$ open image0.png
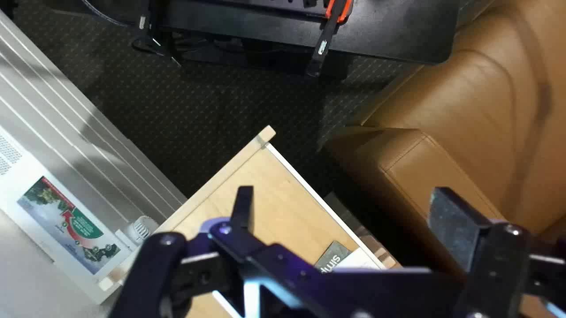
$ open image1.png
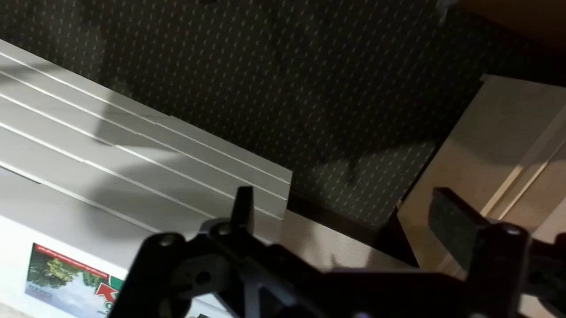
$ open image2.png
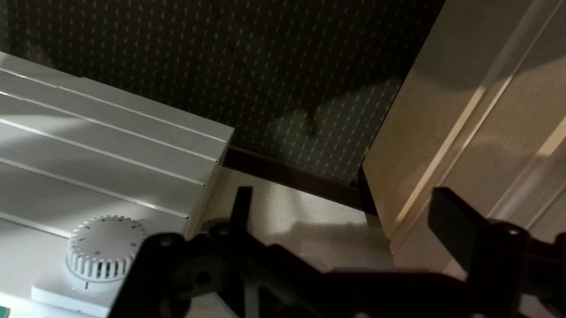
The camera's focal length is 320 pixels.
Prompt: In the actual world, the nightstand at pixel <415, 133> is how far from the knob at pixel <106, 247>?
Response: 461 millimeters

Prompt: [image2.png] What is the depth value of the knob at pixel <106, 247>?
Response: 264 millimeters

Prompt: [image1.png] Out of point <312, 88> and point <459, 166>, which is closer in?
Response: point <459, 166>

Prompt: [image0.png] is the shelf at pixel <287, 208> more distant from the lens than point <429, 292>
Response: yes

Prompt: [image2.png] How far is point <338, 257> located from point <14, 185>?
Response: 509 millimeters

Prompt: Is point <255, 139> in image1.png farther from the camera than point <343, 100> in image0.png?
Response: no

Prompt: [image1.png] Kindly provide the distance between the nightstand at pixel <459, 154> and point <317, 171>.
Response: 368 millimeters

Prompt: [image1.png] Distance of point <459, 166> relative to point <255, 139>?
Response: 508 millimeters

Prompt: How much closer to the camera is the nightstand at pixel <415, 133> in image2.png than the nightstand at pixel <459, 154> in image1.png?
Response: 143 millimeters

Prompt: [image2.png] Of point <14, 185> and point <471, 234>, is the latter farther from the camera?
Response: no

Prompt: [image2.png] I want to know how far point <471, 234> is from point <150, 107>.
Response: 585 millimeters

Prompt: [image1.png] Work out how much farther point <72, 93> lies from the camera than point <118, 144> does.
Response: 85 millimeters

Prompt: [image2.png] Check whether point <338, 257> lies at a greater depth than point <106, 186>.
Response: yes

